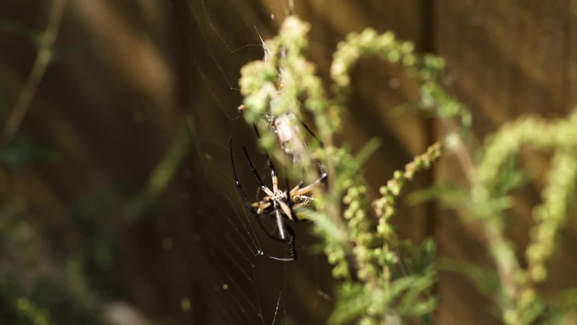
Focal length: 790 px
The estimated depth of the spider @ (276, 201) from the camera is 0.30 meters.
